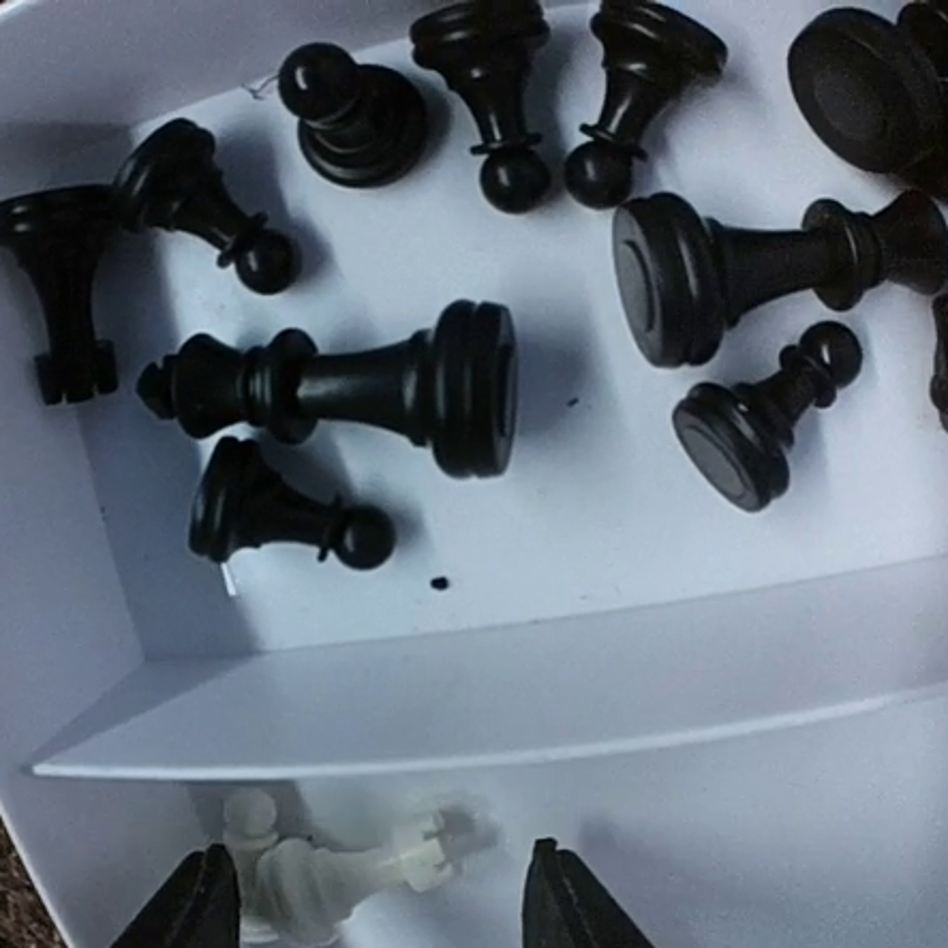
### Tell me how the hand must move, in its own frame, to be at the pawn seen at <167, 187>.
Left: 3 cm, up: 9 cm, forward: 2 cm

